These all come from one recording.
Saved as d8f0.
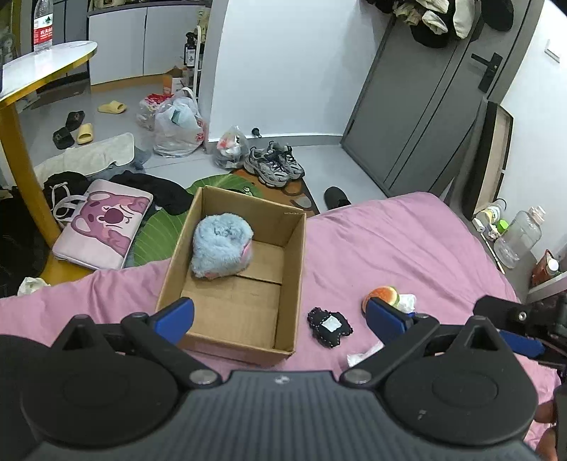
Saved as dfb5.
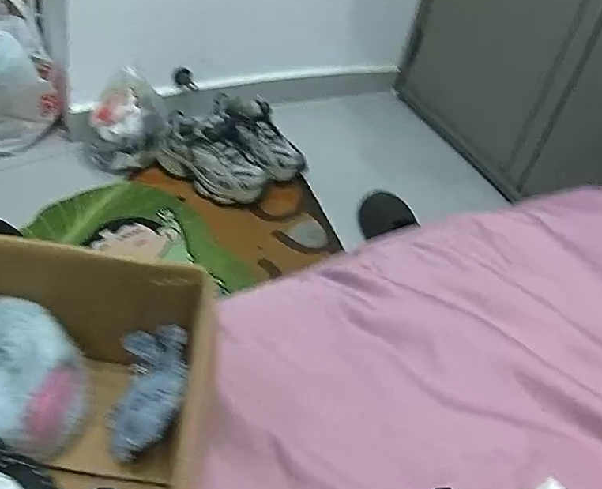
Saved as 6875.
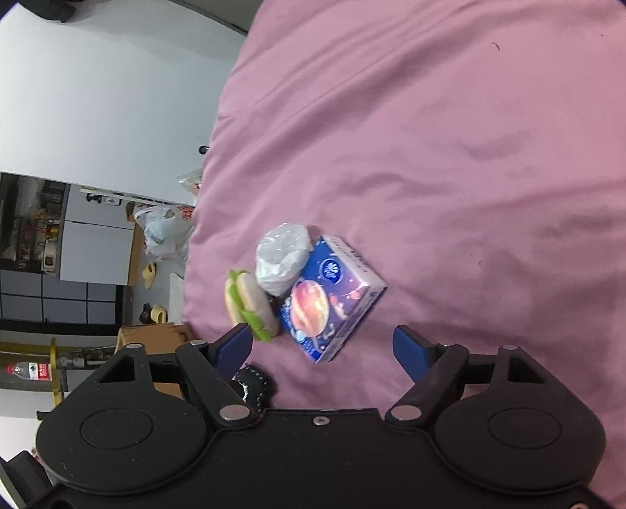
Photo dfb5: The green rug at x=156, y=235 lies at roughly 1.040 m from the camera.
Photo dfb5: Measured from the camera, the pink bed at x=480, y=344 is 0.381 m away.
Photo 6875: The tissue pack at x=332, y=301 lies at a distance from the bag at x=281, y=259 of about 0.042 m.
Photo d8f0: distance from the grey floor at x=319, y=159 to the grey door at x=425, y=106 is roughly 0.688 m
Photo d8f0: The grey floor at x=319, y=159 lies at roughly 1.486 m from the camera.
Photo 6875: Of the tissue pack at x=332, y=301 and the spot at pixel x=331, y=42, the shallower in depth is the tissue pack at x=332, y=301.
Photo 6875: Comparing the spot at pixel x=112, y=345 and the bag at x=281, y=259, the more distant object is the spot at pixel x=112, y=345.
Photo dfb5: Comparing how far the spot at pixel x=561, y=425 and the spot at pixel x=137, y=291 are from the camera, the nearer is the spot at pixel x=137, y=291.
